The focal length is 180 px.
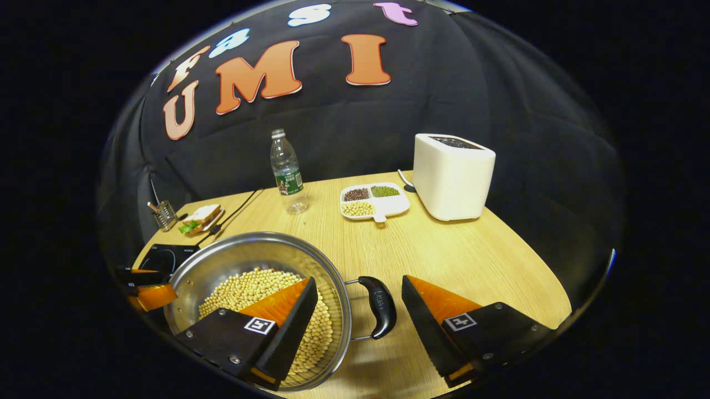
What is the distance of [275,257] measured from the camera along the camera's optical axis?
0.771 ft

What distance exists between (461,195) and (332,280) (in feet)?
0.912

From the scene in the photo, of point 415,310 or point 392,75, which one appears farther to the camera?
point 392,75

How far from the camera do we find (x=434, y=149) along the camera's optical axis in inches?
11.61

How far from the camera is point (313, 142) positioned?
0.601m

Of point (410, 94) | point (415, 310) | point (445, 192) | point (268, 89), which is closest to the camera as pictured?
point (415, 310)

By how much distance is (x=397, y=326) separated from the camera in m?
0.161

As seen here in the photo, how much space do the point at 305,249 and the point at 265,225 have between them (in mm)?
238

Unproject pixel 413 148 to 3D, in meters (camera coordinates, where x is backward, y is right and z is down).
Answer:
(-0.657, 0.228, -0.250)

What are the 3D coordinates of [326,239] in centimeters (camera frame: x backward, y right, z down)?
(-32.6, -5.7, 7.7)

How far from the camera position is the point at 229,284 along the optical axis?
20.3cm

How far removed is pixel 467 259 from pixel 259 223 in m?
0.456

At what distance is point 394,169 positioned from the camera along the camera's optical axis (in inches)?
27.47

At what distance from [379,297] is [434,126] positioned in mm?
720

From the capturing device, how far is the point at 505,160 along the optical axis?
56.2 centimetres

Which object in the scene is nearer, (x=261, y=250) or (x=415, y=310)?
(x=415, y=310)

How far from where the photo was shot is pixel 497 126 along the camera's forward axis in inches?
21.15

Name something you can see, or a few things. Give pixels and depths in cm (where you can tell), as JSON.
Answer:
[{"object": "pot", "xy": [233, 260], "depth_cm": 22.5}, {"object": "white toaster-like box", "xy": [452, 176], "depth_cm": 28.1}, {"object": "cooktop", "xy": [166, 255]}]
